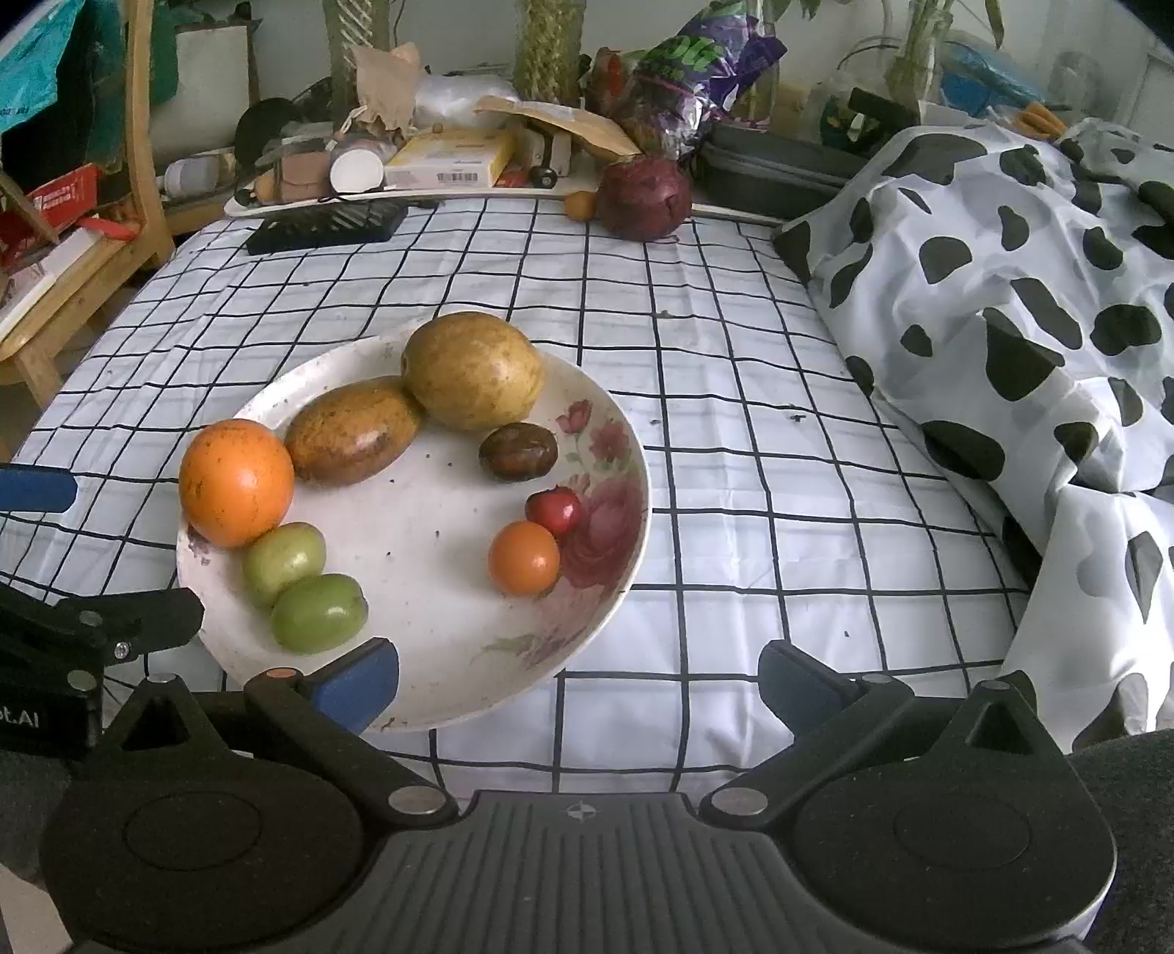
Q: Camera-wise, the white flowered plate at 441,639 or the dark red fruit at 644,199, which is closer?
A: Depth-wise, of the white flowered plate at 441,639 and the dark red fruit at 644,199, the nearer is the white flowered plate.
Q: From the camera, how far is the dark small fruit at 518,452?
A: The camera is separated from the dark small fruit at 518,452 by 23.2 cm.
Q: Determine the physical width of the dark small fruit at 518,452.
A: The real width of the dark small fruit at 518,452 is roughly 3.4 cm.
Q: Tell me the distance between the white flowered plate at 441,639 and the dark red fruit at 644,199.
A: The distance separating the white flowered plate at 441,639 and the dark red fruit at 644,199 is roughly 34.8 cm.
Q: Camera distance of the cow-print blanket at 1028,294?
A: As far as I can tell, the cow-print blanket at 1028,294 is 28.1 cm from the camera.
